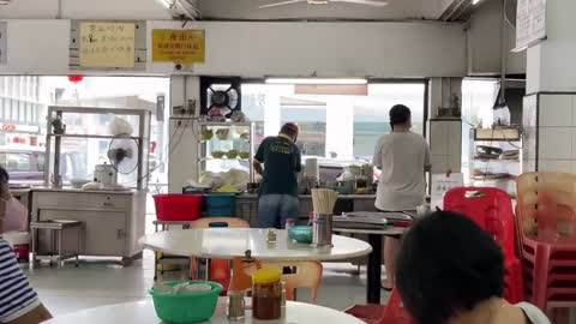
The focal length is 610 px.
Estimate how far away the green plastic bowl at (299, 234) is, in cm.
310.5
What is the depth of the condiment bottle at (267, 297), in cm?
188.2
